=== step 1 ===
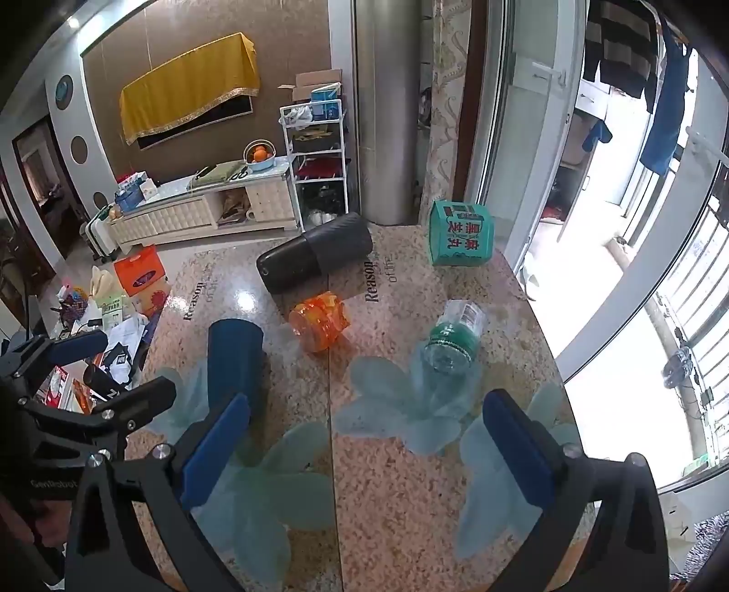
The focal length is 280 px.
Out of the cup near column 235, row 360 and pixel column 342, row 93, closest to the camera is the cup near column 235, row 360.
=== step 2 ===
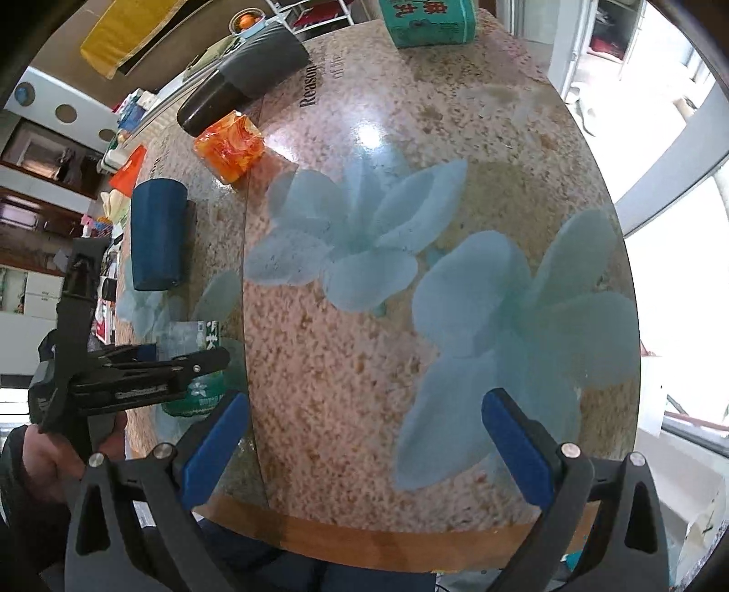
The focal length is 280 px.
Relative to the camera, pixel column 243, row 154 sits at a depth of 21.5 centimetres.
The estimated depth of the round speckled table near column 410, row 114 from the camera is 20.4 centimetres.
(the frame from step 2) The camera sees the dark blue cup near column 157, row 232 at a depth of 22.3 centimetres.
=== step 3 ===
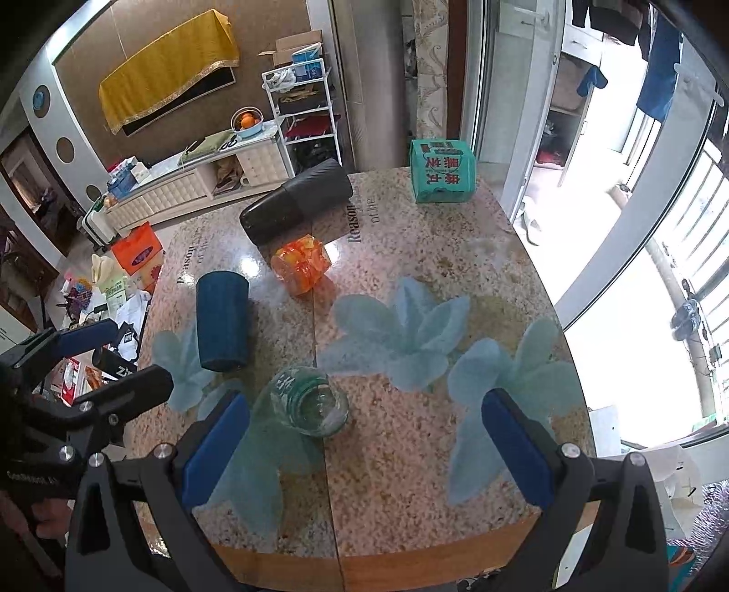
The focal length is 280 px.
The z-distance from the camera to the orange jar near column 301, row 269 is 33.0 centimetres.
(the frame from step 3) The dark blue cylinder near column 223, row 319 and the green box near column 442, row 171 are 36.2 centimetres apart.
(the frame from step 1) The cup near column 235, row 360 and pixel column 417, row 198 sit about 168.1 centimetres from each other.
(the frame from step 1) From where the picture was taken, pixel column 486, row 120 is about 108.7 centimetres away.
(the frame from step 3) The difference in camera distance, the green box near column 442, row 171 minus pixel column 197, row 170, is -105.3 centimetres.
